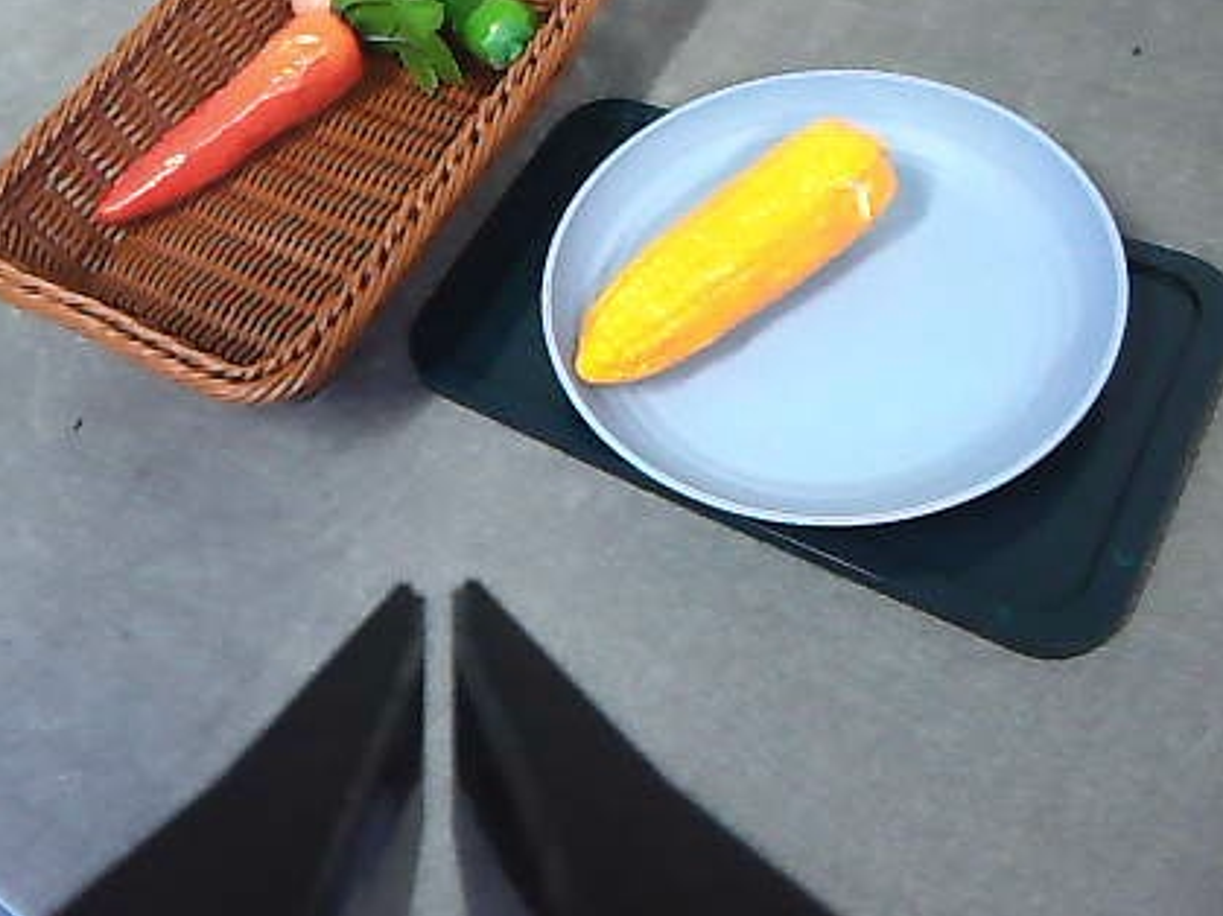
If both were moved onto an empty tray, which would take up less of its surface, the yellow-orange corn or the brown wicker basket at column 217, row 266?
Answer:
The yellow-orange corn.
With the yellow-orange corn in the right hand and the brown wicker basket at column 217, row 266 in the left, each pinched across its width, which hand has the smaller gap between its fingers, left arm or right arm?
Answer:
Right arm.
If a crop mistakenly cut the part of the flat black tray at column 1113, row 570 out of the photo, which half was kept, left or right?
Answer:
Left.
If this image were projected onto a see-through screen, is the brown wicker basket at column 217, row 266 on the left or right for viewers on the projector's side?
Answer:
Left.
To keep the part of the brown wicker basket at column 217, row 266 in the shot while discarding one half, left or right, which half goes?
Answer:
Right.
